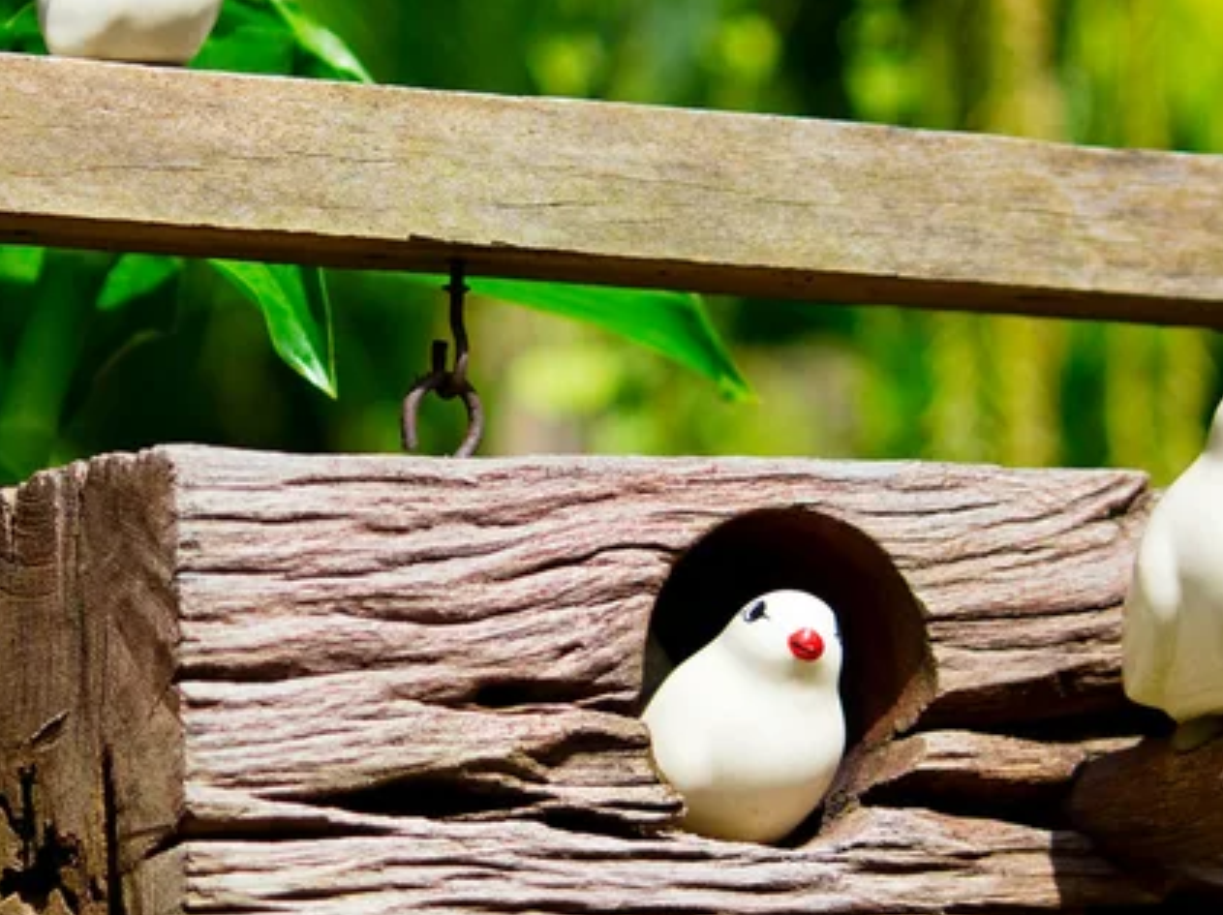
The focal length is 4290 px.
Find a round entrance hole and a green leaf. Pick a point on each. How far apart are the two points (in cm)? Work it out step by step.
Round entrance hole: at (826, 576), depth ≈ 94.2 cm
Green leaf: at (634, 320), depth ≈ 100.9 cm
Offset across the image ≈ 7.1 cm
Depth offset = 100.9 − 94.2 = 6.7 cm
Straight-line distance = √(offset across the image² + depth offset²) = √(7.1² + 6.7²) = 9.8 cm
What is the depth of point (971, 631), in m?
0.904
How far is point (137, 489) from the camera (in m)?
0.836
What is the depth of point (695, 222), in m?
0.911
